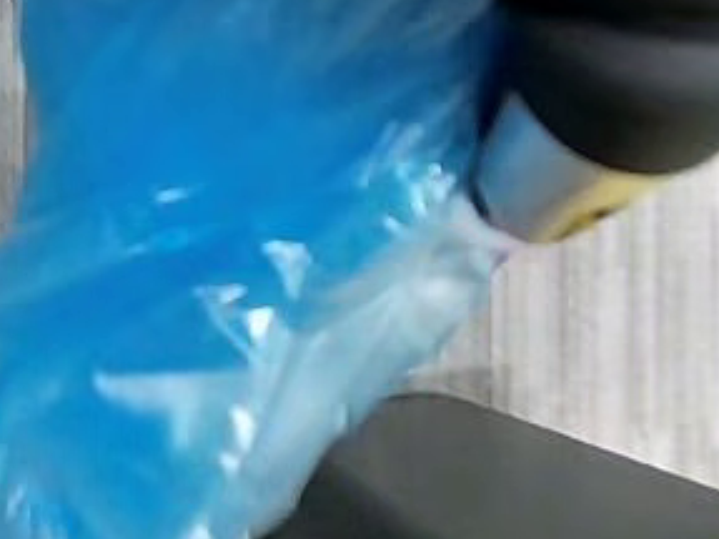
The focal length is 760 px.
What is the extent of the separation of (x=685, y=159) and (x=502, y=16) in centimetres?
2.4

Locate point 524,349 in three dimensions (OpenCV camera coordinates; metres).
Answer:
(0.172, 0.080, 0.797)

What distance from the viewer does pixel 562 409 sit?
831 mm

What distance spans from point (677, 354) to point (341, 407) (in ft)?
2.88

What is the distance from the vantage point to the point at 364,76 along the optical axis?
0.09 metres

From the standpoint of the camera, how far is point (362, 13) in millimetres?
85

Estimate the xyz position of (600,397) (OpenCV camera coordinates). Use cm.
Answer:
(26.6, 13.7, 85.8)

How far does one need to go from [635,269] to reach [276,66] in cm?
84.0

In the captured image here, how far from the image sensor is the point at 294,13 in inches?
3.39

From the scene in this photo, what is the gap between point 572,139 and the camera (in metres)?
0.08

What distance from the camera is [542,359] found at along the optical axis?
0.81 m

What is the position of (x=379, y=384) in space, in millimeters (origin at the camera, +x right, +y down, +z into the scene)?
(4, 19, 129)

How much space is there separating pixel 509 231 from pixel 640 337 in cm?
83.6

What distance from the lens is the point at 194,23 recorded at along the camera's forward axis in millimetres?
89

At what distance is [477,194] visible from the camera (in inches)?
3.79

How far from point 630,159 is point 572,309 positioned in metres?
0.78

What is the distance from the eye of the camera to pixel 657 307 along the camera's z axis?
88.8 cm
